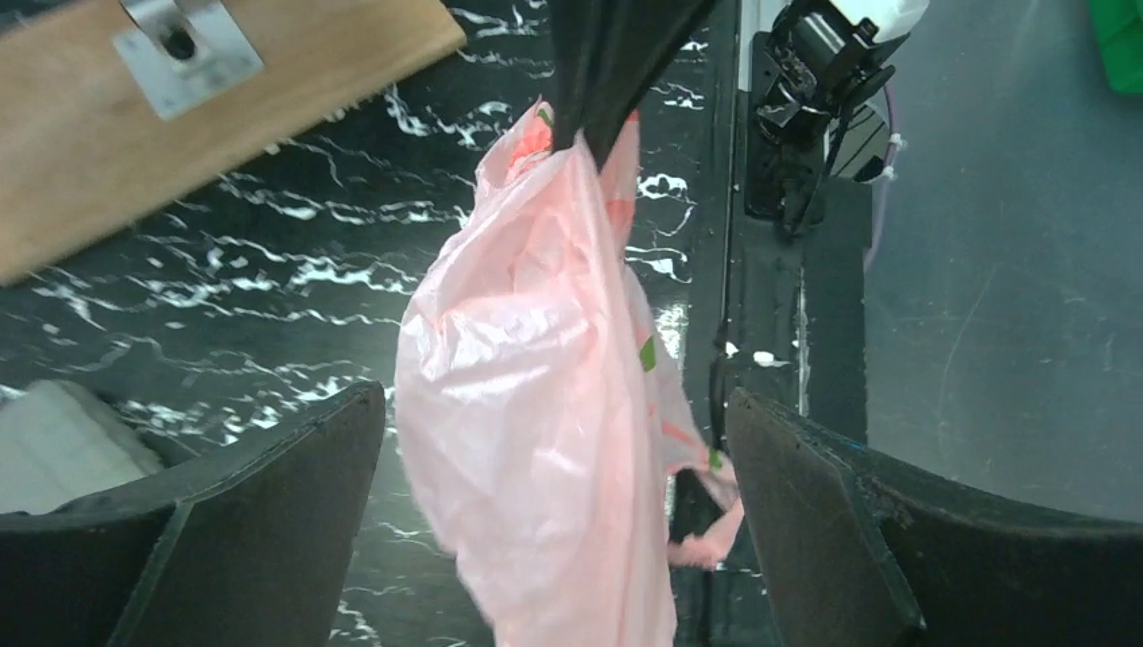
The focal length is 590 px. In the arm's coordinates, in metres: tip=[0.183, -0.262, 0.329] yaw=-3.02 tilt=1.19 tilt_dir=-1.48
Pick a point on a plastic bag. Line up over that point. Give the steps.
Plastic bag: at (545, 425)
Spot straight below the gripper: (551, 399)
Error right in the picture ≈ -0.001 m
Error up in the picture ≈ -0.006 m
Picture right, in the arm's axes = (cos(yaw), sin(yaw)) = (cos(-3.02), sin(-3.02)) = (-0.993, -0.121)
Picture up, in the arm's axes = (-sin(yaw), cos(yaw)) = (0.121, -0.993)
Move = error right × picture right + error up × picture up = -0.001 × (-0.993, -0.121) + (-0.006) × (0.121, -0.993) = (0.000, 0.006) m
New position = tip + move = (0.183, -0.262) + (0.000, 0.006) = (0.183, -0.256) m
Length of the move = √(0.000² + 0.006²) = 0.006 m
Lined up to begin with (within 0.02 m)? 0.006 < 0.02, so yes
